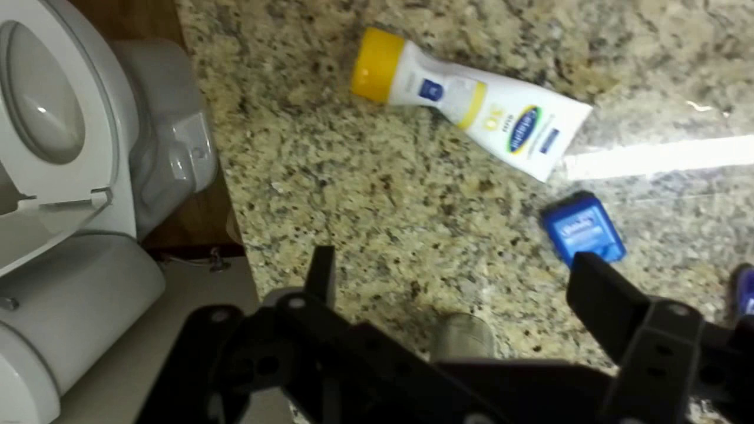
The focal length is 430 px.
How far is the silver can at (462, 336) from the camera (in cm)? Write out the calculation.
Physical size: about 5.0 cm
Edge pixels: (433, 337), (493, 336)
Size in the image = sqrt((493 - 433)^2 + (337 - 336)^2) = 60 px
Depth = focal length * physical size / size in the image = 430 * 5.0 / 60 = 35.8 cm
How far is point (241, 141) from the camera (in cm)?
37.7
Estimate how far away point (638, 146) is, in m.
0.303
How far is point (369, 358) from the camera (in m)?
0.087
